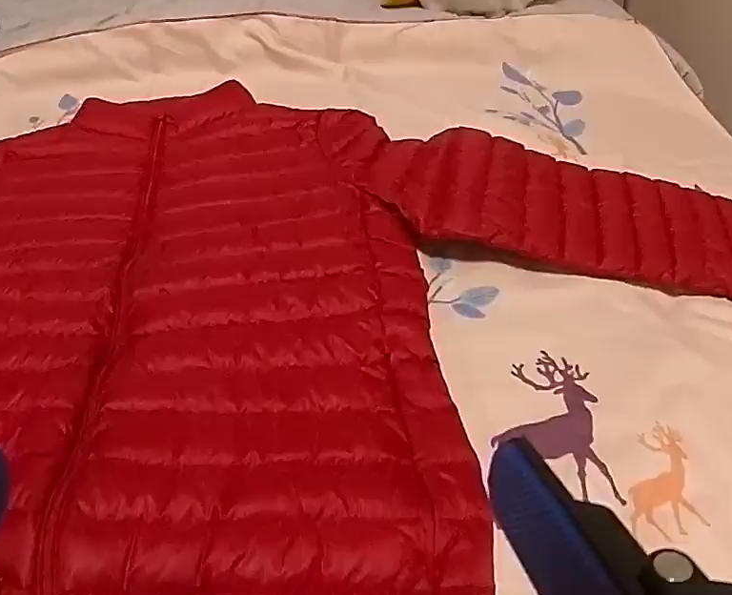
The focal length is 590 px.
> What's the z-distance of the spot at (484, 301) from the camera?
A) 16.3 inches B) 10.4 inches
A
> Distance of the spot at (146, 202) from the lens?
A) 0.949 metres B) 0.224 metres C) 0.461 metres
C
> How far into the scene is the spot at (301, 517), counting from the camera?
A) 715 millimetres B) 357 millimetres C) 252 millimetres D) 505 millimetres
C
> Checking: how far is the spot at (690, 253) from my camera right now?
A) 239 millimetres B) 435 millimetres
B
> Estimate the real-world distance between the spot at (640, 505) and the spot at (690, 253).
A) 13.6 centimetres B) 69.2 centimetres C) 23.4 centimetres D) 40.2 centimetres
C
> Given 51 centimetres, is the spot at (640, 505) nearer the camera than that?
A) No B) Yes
B
